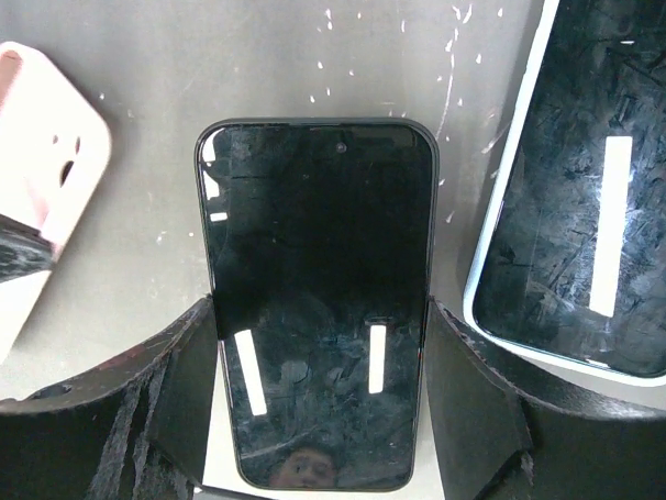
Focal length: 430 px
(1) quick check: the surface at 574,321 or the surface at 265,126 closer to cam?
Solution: the surface at 265,126
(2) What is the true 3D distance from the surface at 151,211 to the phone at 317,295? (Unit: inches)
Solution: approx. 4.1 inches
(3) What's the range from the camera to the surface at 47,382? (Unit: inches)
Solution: approx. 9.2 inches
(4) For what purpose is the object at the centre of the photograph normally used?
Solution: Making calls and running applications
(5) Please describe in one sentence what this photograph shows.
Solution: Two dark gripper fingers hold a black smartphone with a glossy, reflective screen above a scuffed grey surface, with a pale-rimmed, dark-screened device to the right and a pale pinkish object partly visible to the left.
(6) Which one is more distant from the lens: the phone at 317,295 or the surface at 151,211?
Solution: the surface at 151,211
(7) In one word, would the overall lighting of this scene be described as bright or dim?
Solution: Bright
